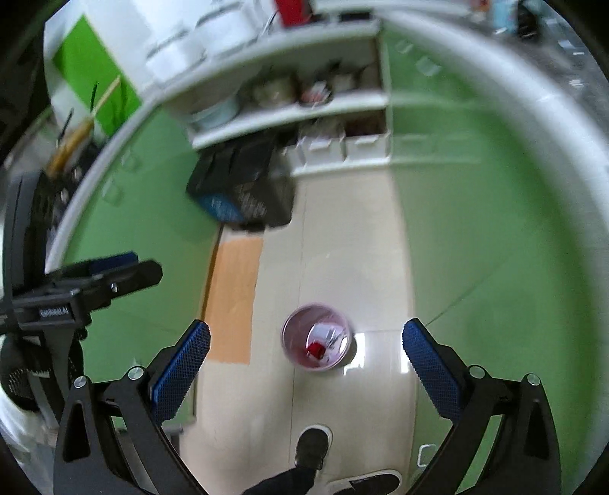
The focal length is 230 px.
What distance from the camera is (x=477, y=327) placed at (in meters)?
0.271

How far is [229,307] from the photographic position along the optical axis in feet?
3.369

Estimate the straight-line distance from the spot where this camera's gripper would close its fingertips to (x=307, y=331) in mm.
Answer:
702

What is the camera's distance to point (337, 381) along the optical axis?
77.5 cm

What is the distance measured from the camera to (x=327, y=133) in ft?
3.350

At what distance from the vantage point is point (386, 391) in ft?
2.326

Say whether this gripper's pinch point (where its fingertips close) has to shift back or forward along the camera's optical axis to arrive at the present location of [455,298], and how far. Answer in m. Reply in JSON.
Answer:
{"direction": "forward", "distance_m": 0.250}

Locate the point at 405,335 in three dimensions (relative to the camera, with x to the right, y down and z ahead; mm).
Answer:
(50, 39, 106)

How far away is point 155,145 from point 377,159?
1.030m

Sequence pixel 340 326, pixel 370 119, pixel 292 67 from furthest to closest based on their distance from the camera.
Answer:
pixel 370 119 > pixel 292 67 > pixel 340 326

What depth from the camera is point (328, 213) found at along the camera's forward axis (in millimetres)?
1108

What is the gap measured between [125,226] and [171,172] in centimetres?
34.5

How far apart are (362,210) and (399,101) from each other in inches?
22.12

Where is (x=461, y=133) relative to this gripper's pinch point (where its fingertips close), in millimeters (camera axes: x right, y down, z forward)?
(223, -218, 118)

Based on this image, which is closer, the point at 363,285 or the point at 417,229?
the point at 417,229

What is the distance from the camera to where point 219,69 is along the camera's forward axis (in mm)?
604

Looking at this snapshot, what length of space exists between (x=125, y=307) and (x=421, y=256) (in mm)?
997

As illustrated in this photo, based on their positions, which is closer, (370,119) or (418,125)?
(418,125)

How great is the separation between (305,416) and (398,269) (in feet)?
2.268

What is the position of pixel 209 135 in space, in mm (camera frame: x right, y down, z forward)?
(-484, -605, 966)

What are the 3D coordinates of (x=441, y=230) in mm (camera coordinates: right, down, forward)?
(291, -60, 445)

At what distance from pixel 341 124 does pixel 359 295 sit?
0.838 metres

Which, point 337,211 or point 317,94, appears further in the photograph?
point 337,211

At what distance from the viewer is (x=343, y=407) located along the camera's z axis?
0.725 metres

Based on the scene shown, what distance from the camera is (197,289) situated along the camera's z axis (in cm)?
101.8

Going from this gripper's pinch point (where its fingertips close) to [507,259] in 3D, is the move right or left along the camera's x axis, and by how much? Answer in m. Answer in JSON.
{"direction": "right", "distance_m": 0.222}

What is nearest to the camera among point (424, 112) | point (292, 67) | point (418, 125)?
point (424, 112)
